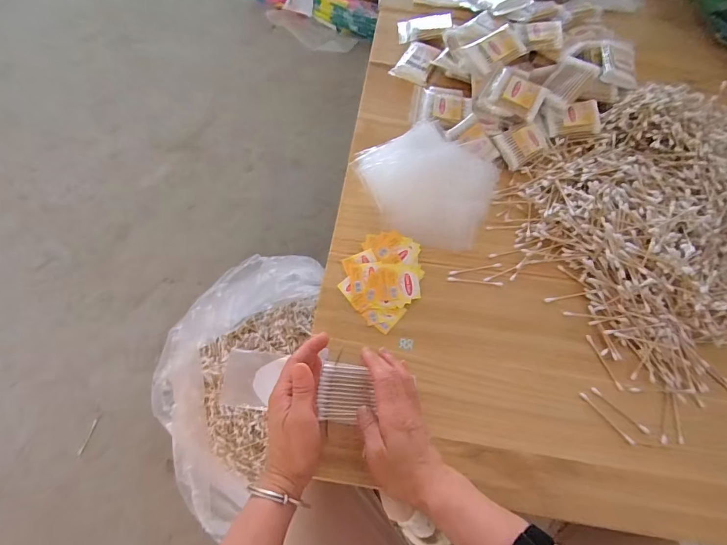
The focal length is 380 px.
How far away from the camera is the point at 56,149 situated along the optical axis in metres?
1.179

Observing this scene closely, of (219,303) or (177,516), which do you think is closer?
(219,303)

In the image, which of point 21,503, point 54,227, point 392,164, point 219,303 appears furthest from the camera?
point 54,227

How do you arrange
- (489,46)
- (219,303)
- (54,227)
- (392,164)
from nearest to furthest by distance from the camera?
(392,164) → (489,46) → (219,303) → (54,227)

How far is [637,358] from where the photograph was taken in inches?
17.37

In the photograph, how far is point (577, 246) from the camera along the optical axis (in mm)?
488

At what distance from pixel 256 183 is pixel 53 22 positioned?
1.157m

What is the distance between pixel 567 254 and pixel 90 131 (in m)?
1.448

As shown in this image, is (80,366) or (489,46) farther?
(80,366)

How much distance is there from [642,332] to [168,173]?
3.926 ft

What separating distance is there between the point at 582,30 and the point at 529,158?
0.829ft

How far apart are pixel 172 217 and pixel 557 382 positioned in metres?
1.043

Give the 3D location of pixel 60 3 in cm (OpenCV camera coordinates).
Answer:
(-121.0, -107.6, 153.1)

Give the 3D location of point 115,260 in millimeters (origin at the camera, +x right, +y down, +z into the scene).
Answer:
(-677, -34, 1048)

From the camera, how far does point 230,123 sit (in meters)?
1.164

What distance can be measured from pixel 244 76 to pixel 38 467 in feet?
3.722

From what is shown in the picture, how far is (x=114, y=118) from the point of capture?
1300 mm

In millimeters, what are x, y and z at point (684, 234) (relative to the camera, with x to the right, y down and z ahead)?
(394, -47, 469)

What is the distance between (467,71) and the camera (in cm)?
58.5

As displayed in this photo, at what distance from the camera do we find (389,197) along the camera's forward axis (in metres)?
0.510

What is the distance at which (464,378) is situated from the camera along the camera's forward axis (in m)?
0.444

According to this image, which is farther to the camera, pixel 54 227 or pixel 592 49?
pixel 54 227

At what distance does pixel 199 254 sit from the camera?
3.401 feet
